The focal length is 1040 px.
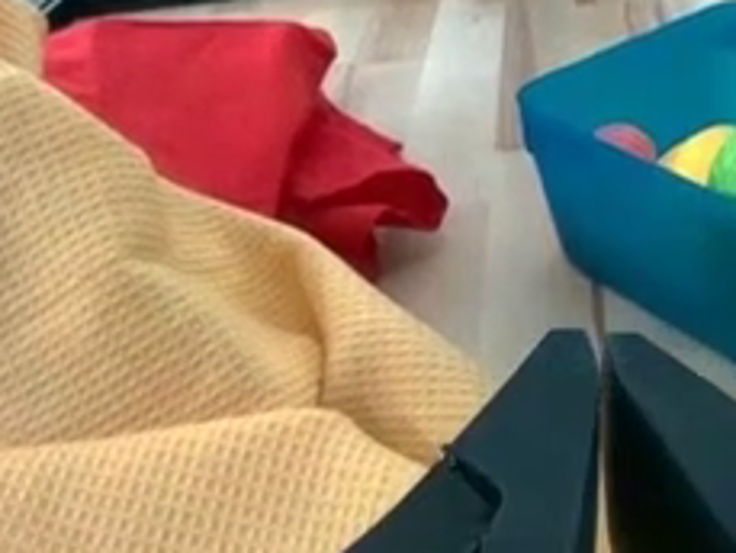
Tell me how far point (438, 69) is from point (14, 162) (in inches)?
14.18

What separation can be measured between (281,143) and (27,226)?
112 mm

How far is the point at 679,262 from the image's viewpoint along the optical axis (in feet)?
1.13

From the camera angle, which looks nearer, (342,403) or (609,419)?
(609,419)

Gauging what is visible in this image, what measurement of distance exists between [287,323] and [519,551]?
0.22 m

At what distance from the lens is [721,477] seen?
0.07 m

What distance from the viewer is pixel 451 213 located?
0.47 m

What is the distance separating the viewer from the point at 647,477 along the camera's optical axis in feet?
0.26

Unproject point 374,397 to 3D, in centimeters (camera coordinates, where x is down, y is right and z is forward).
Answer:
(2.9, 0.2, 25.8)

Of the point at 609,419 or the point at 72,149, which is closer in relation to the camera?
the point at 609,419

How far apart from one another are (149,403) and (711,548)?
0.21 m

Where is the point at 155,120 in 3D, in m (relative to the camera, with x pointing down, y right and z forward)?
(-0.053, -0.070, 0.357)

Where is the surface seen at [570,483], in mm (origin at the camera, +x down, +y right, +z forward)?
(14, 14, 71)

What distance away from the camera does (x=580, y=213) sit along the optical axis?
0.38m

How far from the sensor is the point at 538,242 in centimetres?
44.1

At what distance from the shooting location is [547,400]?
0.09 m

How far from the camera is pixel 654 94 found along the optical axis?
1.426ft

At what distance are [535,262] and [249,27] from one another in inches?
5.84

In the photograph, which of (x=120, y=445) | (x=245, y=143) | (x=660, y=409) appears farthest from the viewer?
(x=245, y=143)

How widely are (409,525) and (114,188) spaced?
225mm

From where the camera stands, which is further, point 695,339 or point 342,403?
point 695,339

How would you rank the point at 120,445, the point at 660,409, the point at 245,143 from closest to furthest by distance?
the point at 660,409, the point at 120,445, the point at 245,143

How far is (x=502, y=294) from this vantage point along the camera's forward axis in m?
0.42
